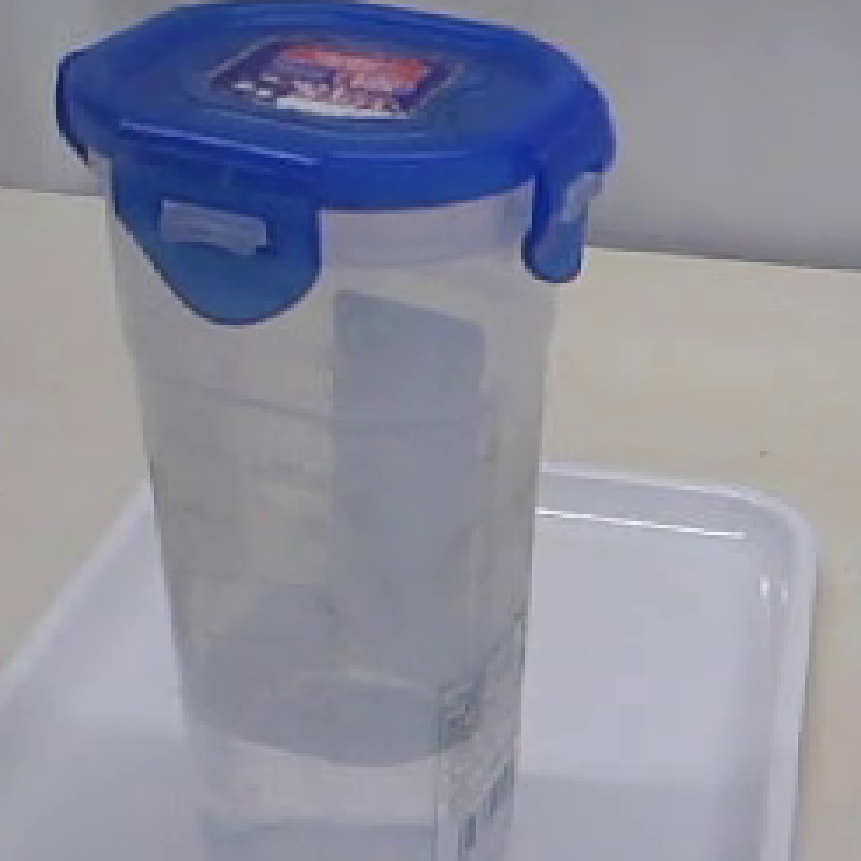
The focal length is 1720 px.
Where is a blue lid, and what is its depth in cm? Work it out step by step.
Pixel: (246, 117)
Edge pixels: (111, 178), (607, 113)
Span in pixels = √((607 - 111)² + (178 - 113)²) = 500 px
Actual span ≈ 8.1 cm
Distance = focal length × actual span / span in pixels = 1720 × 8.1 / 500 = 27.9 cm
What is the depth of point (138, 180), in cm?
26.1
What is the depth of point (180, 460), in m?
0.30
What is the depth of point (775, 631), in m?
0.49
